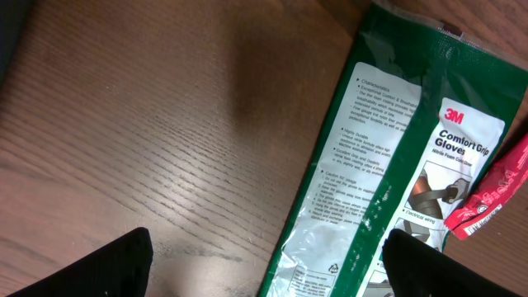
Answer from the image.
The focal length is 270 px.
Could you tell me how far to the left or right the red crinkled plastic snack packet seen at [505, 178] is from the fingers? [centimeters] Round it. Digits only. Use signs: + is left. -18
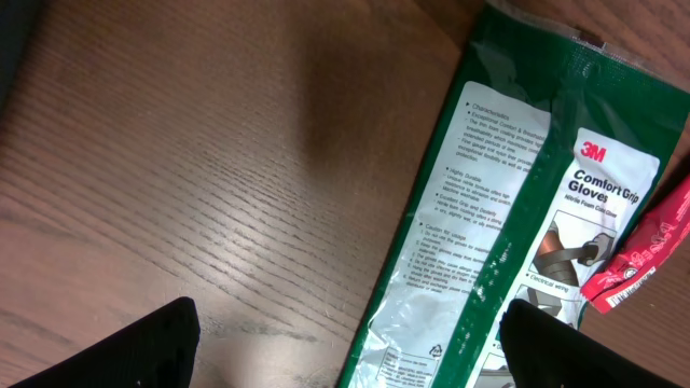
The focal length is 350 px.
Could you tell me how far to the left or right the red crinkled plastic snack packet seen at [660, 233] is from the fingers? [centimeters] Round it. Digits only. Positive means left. -18
